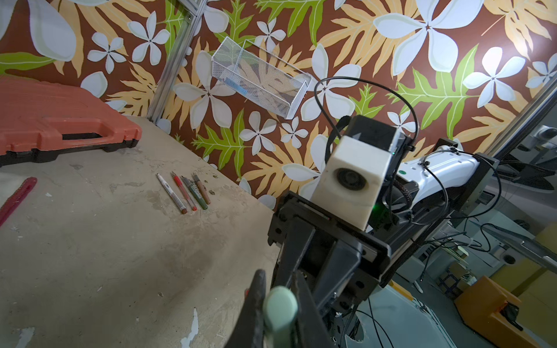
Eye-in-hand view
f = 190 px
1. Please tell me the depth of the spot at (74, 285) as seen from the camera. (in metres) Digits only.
0.231
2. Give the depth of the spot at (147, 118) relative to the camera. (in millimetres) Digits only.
744
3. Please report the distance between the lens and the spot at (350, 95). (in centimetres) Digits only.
62.8
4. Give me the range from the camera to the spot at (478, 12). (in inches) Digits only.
20.8
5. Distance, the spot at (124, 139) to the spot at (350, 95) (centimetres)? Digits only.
64.0
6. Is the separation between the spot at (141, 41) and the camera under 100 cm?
yes
